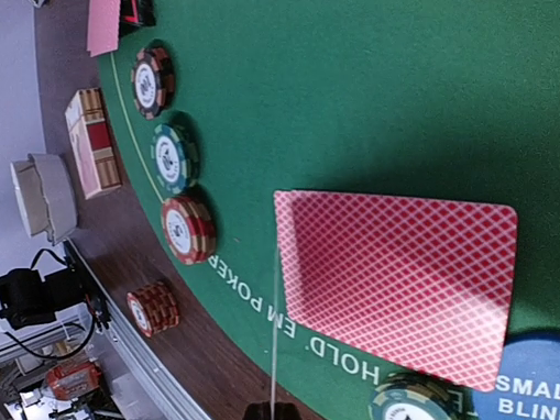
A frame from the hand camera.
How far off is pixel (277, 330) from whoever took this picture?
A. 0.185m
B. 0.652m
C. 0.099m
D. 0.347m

A. 0.185m

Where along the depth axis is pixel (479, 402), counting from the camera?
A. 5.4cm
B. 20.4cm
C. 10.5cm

C. 10.5cm

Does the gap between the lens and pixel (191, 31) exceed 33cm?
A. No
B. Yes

A. No

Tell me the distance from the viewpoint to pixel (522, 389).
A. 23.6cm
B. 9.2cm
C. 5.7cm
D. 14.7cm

B. 9.2cm

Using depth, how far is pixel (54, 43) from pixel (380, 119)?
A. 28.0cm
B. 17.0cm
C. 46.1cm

C. 46.1cm

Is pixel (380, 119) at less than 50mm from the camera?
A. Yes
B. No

B. No

